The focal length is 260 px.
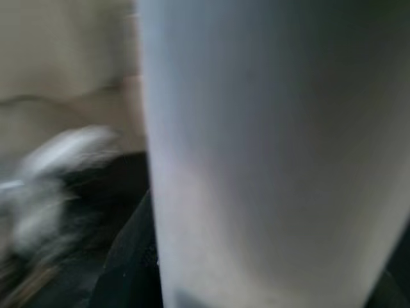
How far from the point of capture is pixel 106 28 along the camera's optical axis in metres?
0.82

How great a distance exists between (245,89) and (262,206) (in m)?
0.02

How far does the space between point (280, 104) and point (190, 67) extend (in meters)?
0.02

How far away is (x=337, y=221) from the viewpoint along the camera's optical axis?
5.3 cm

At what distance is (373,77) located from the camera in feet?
0.14

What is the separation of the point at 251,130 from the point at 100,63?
0.92 meters

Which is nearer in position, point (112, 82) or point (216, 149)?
point (216, 149)

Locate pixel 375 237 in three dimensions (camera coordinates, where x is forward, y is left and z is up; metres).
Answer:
(0.058, -0.038, -0.019)

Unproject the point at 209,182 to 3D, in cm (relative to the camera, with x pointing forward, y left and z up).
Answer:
(5.4, -0.1, -0.7)

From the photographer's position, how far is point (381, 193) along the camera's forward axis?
52 millimetres

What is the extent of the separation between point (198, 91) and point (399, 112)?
3.5cm

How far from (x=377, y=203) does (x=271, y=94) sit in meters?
0.03

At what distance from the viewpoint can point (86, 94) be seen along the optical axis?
856 millimetres

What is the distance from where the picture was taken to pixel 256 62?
4.3 cm

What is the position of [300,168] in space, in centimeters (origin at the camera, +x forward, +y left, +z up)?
(4.9, -1.8, -0.3)

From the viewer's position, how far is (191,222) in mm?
59

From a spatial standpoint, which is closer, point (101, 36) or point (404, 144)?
point (404, 144)

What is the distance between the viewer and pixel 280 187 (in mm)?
51

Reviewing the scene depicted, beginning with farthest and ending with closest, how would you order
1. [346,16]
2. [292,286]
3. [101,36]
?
[101,36] > [292,286] > [346,16]

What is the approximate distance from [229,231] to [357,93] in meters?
0.04

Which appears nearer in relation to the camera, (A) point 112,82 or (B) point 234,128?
(B) point 234,128

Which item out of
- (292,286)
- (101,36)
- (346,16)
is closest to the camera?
(346,16)

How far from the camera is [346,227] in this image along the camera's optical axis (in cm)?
5.4
